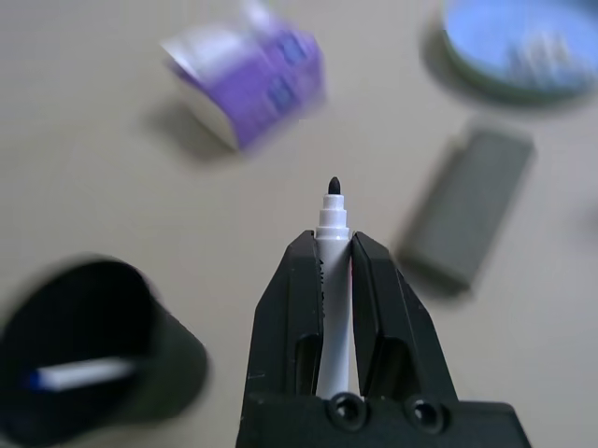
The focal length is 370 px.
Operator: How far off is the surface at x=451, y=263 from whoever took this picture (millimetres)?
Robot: 266 millimetres
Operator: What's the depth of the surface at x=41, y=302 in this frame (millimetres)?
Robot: 181 millimetres
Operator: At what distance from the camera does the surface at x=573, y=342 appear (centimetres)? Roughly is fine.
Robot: 26 centimetres
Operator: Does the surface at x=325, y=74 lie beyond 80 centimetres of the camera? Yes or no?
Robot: no
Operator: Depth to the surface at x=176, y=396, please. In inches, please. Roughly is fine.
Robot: 8 inches
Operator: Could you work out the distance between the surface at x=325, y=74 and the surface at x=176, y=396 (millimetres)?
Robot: 356 millimetres
